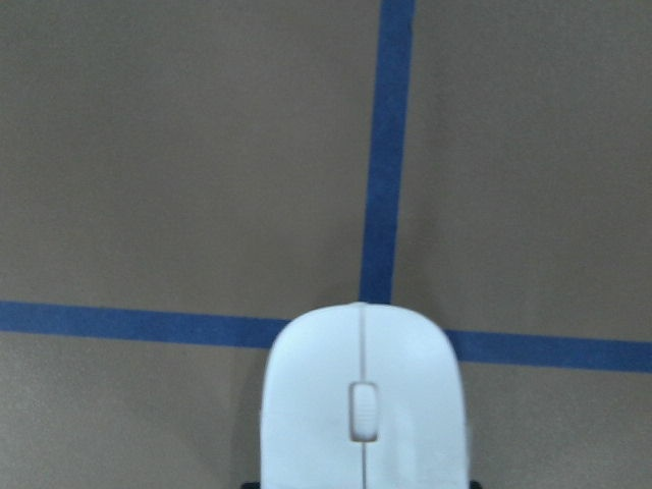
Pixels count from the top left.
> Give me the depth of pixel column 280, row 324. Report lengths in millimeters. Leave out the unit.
153
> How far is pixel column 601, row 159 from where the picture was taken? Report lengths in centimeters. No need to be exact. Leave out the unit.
14
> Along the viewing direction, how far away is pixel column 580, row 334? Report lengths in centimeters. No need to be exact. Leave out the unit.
15
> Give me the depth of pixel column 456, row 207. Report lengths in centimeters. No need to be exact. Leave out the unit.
15
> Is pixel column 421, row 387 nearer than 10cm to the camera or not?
No.
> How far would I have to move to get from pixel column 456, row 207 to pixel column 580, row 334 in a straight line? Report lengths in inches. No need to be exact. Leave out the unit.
2
